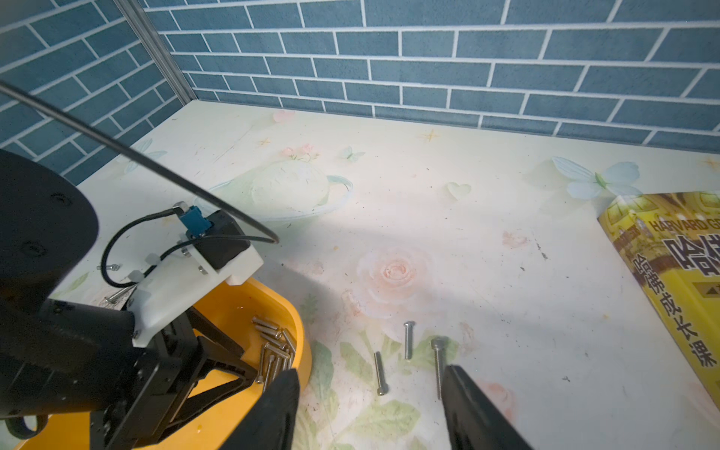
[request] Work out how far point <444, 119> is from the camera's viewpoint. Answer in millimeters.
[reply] It's 498 mm away.
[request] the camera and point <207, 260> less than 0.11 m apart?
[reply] No.
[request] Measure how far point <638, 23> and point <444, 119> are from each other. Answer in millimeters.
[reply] I'd say 261 mm.
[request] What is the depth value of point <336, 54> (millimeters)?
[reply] Around 494 mm.
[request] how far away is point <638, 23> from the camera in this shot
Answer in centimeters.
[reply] About 31.6 cm from the camera.
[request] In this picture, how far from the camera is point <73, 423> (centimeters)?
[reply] 21.7 cm.
